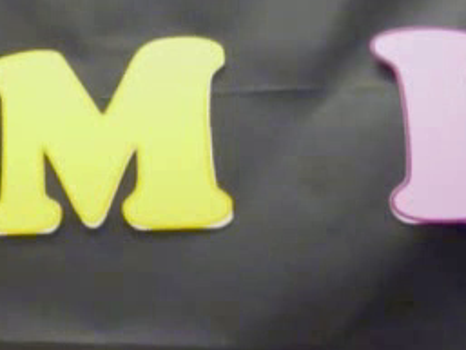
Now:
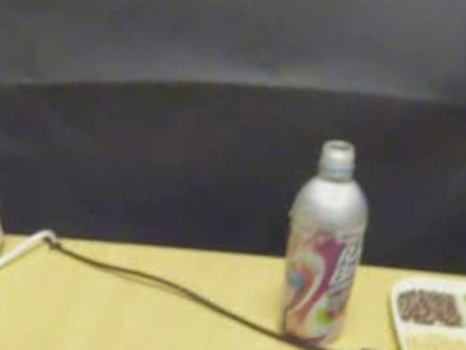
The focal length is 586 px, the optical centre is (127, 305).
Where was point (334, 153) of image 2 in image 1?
out of view
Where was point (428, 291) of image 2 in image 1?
out of view
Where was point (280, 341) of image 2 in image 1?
out of view
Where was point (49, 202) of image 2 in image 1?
out of view
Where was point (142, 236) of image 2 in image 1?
out of view
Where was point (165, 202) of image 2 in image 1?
out of view
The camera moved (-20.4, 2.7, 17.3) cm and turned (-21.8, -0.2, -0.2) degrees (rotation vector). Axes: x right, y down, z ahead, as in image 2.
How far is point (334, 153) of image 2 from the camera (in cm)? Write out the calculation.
Same point in image 1: out of view, so can't triangulate
Depth ≈ 42.7 cm
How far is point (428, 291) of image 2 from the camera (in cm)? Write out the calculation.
Same point in image 1: out of view, so can't triangulate
Depth ≈ 56.4 cm
